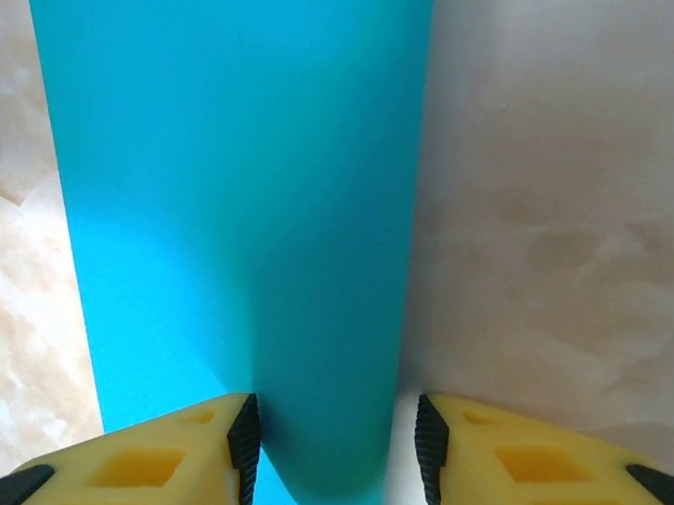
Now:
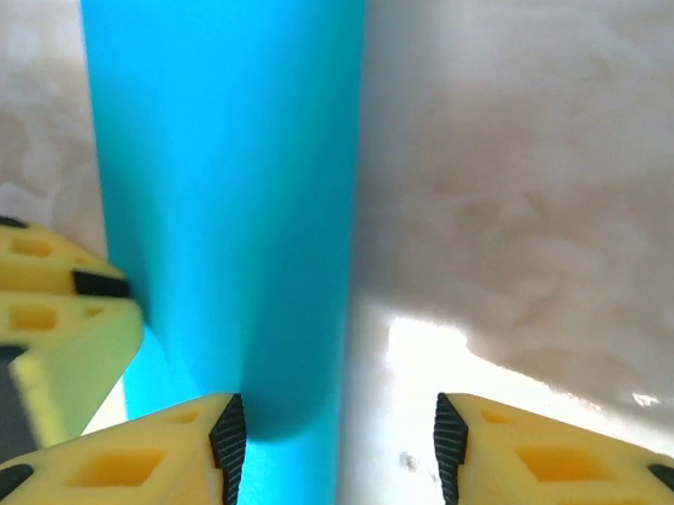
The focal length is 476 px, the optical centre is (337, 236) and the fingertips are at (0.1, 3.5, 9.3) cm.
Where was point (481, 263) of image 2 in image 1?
[565, 313]
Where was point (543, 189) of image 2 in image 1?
[658, 220]
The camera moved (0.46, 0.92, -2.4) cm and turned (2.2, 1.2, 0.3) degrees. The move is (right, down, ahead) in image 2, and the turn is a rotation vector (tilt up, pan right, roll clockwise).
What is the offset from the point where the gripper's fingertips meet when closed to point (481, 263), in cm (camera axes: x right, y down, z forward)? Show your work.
Match in image 1: (565, 313)
Lens distortion: small
With the camera's turn undone = (565, 313) rotated by (-2.2, -1.2, -0.3) degrees = (555, 330)
Shift in x = 555 - 481 = 74 px
Pixels from centre = 555 - 337 = 218 px
Depth = (focal length * move right - pixels from centre * move ahead) / shift = (476 * 0.46 - 218 * (-2.4)) / 74 = (218.96 - (-523.2)) / 74 = 742.16 / 74 = 10.0 cm
Right of the camera = (x - centre x) * depth / focal length = (481 - 337) * 10.0 / 476 = 3.0 cm
Down from the camera = (y - centre y) * depth / focal length = (263 - 236) * 10.0 / 476 = 0.6 cm
From the fingertips = (right, down, depth) - fingertips = (3.0, 0.6, 10.0) - (0.1, 3.5, 9.3) = (2.9, -2.9, 0.7) cm
Between the fingers? no
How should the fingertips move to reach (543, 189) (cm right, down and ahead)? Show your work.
Match in image 1: (658, 220)
Lens distortion: small
With the camera's turn undone = (658, 220) rotated by (-2.2, -1.2, -0.3) degrees = (643, 237)
Shift in x = 643 - 543 = 100 px
Pixels from centre = 643 - 337 = 306 px
Depth = (focal length * move right - pixels from centre * move ahead) / shift = (476 * 0.46 - 306 * (-2.4)) / 100 = (218.96 - (-734.4)) / 100 = 953.36 / 100 = 9.5 cm
Right of the camera = (x - centre x) * depth / focal length = (543 - 337) * 9.5 / 476 = 4.1 cm
Down from the camera = (y - centre y) * depth / focal length = (189 - 236) * 9.5 / 476 = -0.9 cm
From the fingertips = (right, down, depth) - fingertips = (4.1, -0.9, 9.5) - (0.1, 3.5, 9.3) = (4.0, -4.4, 0.2) cm
Between the fingers? no
